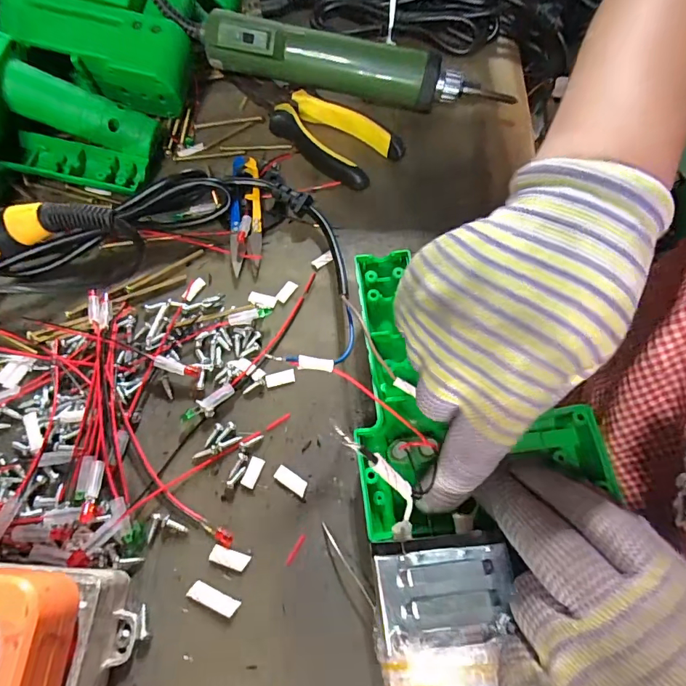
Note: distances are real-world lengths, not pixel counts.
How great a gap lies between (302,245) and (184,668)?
0.240 m

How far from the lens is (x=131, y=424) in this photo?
0.812 feet

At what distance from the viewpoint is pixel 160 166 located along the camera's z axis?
0.335m

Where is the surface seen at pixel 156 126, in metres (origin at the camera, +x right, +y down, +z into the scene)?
(-0.137, -0.159, 0.313)

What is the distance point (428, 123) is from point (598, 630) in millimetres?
345

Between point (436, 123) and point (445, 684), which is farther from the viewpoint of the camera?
point (436, 123)

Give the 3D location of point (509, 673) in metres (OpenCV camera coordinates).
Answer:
(0.059, 0.117, 0.164)

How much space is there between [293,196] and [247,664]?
0.267 metres

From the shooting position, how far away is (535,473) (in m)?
0.204

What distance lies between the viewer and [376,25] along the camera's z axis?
40.9cm

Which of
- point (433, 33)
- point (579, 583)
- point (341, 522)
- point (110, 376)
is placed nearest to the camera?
point (579, 583)

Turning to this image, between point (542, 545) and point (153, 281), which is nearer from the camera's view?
point (542, 545)

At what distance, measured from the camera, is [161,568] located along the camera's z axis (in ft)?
0.709

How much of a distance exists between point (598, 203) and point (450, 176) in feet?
0.603

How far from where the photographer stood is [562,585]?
0.160m

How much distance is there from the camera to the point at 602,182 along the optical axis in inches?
6.87

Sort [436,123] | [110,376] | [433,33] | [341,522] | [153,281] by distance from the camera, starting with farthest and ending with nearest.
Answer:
[433,33], [436,123], [153,281], [110,376], [341,522]

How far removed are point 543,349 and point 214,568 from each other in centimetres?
18.1

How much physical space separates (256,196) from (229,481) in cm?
19.3

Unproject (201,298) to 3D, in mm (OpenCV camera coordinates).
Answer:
(-93, -30, 285)

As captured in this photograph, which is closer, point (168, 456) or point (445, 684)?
point (445, 684)

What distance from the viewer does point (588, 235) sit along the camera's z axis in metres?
0.169

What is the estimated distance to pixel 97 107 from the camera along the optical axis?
0.303 m
